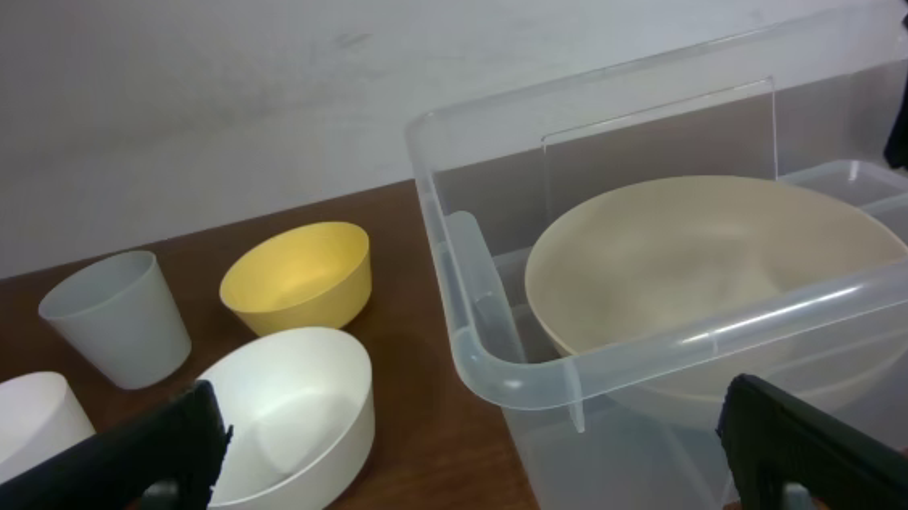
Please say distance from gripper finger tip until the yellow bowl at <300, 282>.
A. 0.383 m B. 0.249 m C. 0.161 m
A. 0.383 m
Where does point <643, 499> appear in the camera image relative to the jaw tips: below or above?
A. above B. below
B. below
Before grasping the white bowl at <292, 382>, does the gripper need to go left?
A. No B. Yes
B. Yes
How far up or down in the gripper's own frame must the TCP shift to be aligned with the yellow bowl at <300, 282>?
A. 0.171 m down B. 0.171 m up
A. 0.171 m down
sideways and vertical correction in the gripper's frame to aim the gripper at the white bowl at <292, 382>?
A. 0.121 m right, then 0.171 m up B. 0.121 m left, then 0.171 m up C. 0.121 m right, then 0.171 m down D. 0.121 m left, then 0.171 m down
D. 0.121 m left, then 0.171 m down
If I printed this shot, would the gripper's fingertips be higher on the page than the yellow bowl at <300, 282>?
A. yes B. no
B. no
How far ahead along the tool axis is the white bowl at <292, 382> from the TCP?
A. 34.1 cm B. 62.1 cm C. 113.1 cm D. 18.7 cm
D. 18.7 cm
